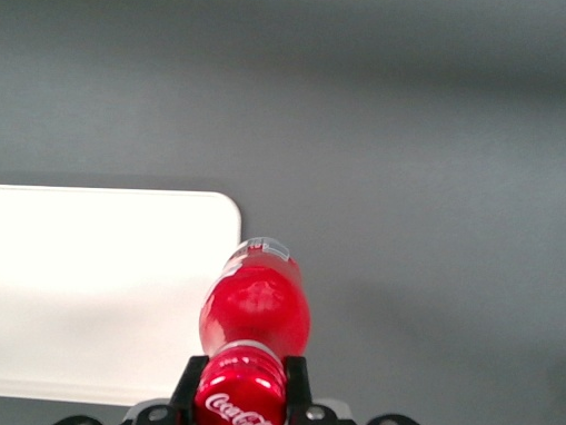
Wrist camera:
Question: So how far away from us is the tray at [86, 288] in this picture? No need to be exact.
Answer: 51 centimetres

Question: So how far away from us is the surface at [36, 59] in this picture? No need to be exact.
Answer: 51 centimetres

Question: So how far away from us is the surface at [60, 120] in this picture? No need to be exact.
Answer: 51 centimetres

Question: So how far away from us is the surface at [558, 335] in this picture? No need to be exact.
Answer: 50 centimetres

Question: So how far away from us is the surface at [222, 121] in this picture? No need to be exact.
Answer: 51 centimetres

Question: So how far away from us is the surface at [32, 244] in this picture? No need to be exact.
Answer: 51 centimetres

